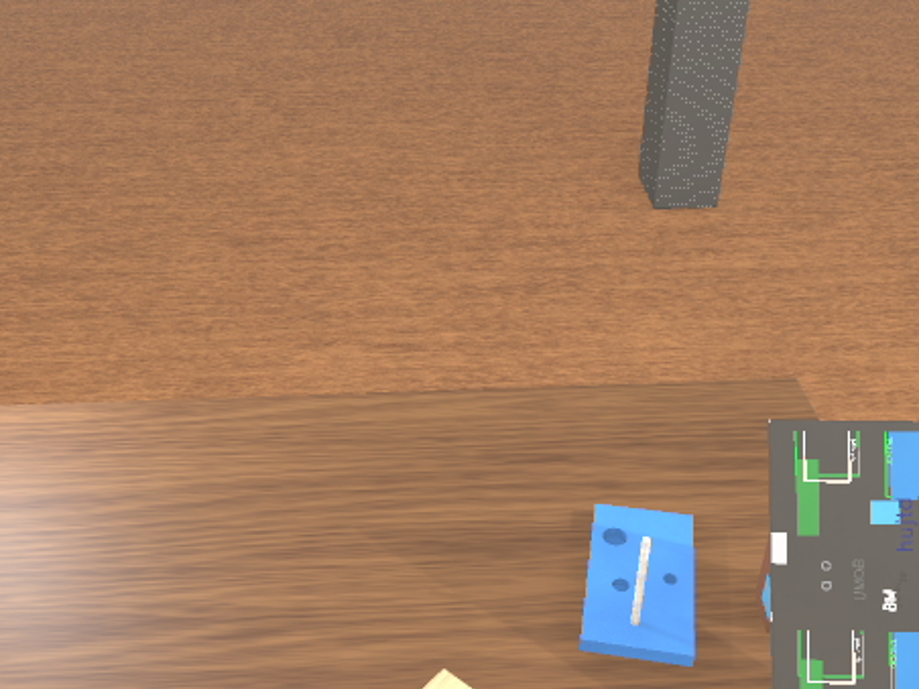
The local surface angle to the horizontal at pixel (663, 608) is 0°.
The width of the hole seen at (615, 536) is 0.017 meters.
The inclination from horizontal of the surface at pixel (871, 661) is 50°.
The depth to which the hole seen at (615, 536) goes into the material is 0.009 meters.
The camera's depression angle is 34°.
